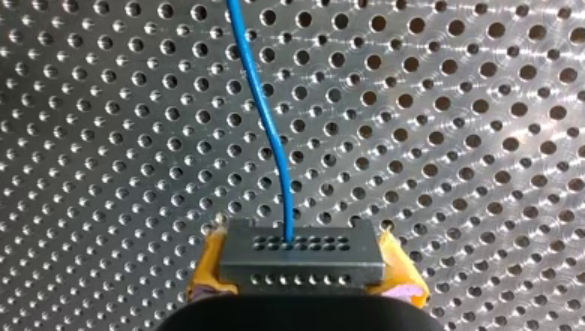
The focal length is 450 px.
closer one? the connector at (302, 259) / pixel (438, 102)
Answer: the connector at (302, 259)
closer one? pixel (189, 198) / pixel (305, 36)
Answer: pixel (305, 36)
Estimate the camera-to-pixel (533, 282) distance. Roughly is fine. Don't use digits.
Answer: twenty-eight centimetres
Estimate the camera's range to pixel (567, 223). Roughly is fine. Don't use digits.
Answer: twenty-six centimetres
